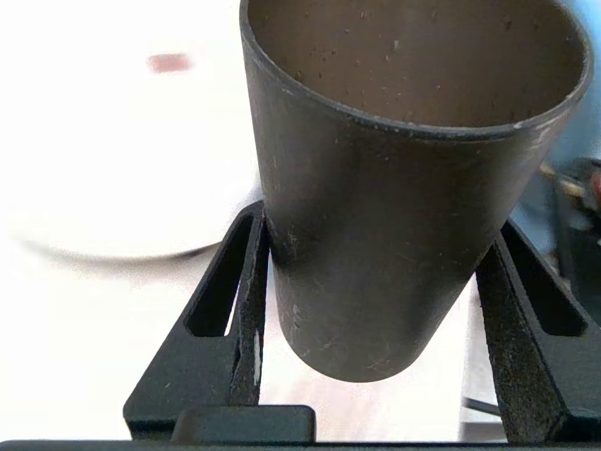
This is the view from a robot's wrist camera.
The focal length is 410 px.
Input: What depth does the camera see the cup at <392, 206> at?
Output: 3.4 inches
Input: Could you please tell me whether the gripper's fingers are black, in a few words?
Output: Yes, they are black.
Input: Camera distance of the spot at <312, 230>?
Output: 4.2 inches
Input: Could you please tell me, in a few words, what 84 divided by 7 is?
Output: It is 12.
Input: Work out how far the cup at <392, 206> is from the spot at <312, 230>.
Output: 1.0 inches
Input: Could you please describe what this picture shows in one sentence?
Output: A dark, tapered cup is held between the black fingers of a gripper above a very bright, pale surface, with a blurry background.
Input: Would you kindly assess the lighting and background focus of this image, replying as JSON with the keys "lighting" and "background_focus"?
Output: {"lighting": "overexposed on the pale areas", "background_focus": "blurry"}
